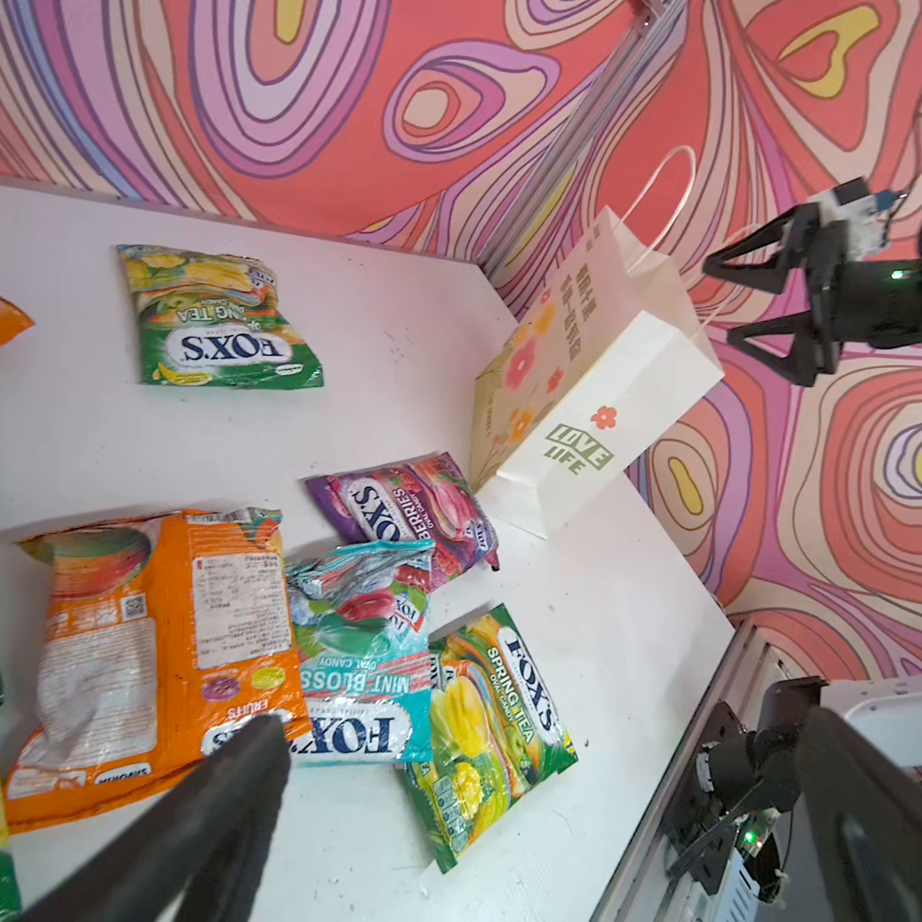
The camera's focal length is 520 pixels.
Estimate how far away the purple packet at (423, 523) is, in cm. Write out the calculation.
True size ≈ 13.1 cm
Opposite edges: (343, 539), (483, 512)
Size in pixels = √((483 − 343)² + (539 − 512)²) = 143 px
Depth = focal length × true size / size in pixels = 520 × 13.1 / 143 = 47.6 cm
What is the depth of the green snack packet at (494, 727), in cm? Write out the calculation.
True size ≈ 13.5 cm
Opposite edges: (401, 775), (550, 699)
Size in pixels = √((550 − 401)² + (775 − 699)²) = 167 px
Depth = focal length × true size / size in pixels = 520 × 13.5 / 167 = 42.0 cm
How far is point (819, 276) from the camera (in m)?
0.374
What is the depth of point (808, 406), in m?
0.718
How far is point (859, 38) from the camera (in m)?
0.628
